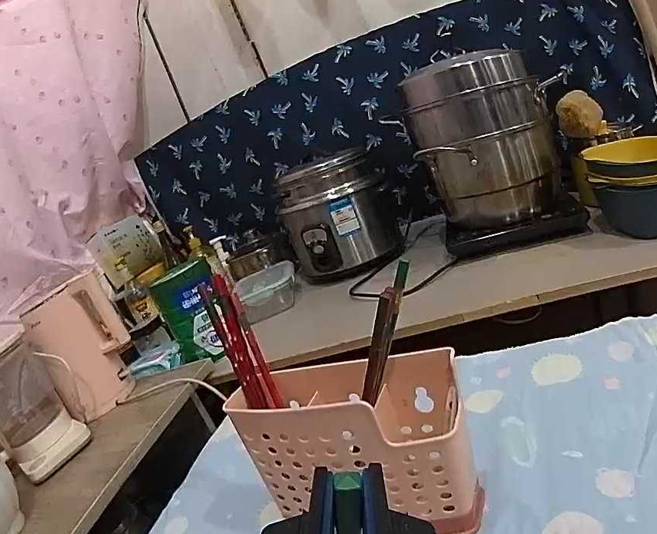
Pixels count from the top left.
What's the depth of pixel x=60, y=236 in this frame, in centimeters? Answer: 107.8
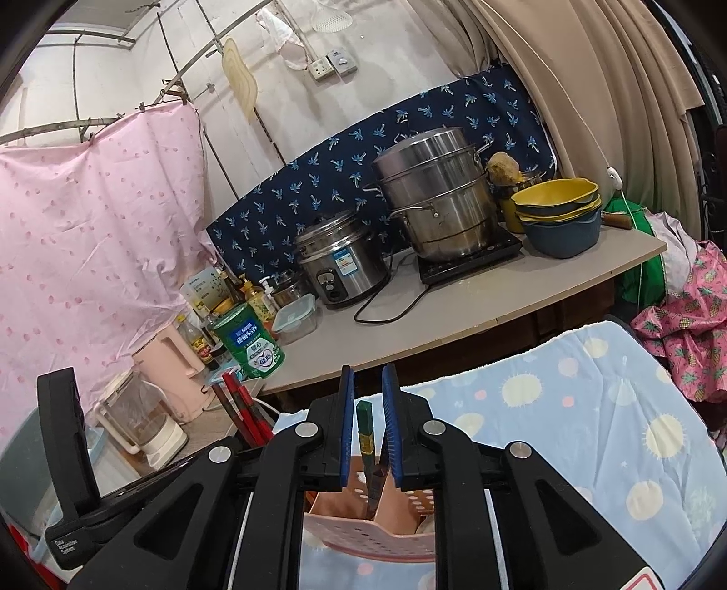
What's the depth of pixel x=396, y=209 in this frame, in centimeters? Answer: 67.8
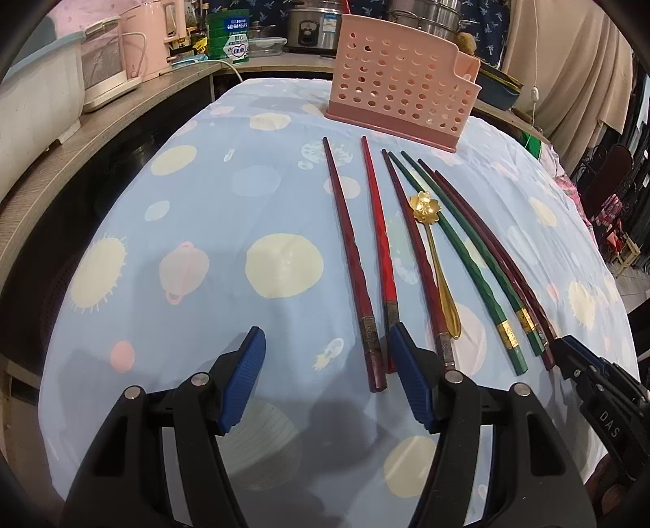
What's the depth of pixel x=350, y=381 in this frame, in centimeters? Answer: 11.2
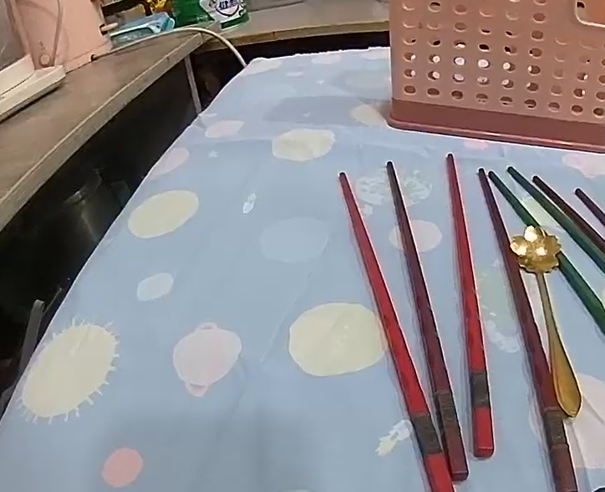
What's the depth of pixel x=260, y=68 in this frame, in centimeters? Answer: 59.5
